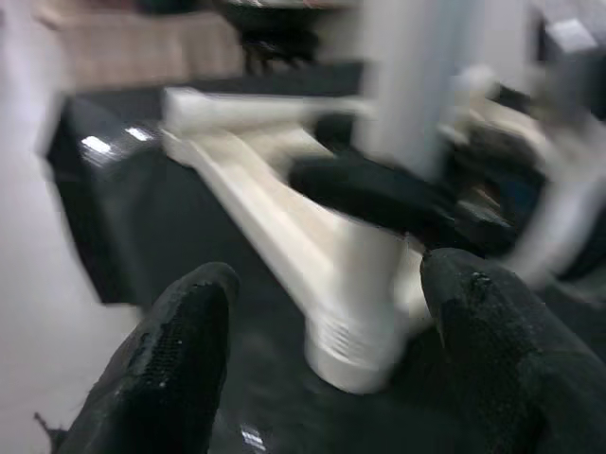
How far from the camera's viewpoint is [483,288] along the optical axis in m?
0.07

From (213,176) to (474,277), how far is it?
360mm

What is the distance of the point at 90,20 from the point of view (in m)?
0.96

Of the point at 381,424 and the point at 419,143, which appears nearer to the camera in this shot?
the point at 419,143

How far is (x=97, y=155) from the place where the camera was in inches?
17.48

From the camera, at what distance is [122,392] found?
58mm

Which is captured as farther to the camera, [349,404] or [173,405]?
[349,404]

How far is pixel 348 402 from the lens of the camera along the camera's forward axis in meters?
0.25

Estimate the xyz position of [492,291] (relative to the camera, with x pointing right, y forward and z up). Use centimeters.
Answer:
(3.6, 7.2, -1.1)

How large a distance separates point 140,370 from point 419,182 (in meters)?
0.11

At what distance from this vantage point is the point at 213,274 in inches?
3.56

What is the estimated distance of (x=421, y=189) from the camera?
0.14 m

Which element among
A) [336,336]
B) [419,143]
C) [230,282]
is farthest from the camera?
[336,336]

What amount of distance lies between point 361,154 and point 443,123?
33 millimetres

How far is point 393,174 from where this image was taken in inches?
5.59

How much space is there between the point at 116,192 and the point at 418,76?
0.36 metres

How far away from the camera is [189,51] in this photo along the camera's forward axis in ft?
3.74

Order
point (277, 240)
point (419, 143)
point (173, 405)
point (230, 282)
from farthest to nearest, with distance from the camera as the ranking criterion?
point (277, 240), point (419, 143), point (230, 282), point (173, 405)

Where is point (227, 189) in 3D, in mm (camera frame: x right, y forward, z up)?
(-77, 381, 42)

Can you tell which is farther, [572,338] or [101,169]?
[101,169]

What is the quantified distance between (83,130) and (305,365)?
424 millimetres

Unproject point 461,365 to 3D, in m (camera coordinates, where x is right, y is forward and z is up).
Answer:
(0.031, 0.075, -0.027)

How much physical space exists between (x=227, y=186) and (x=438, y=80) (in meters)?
0.28
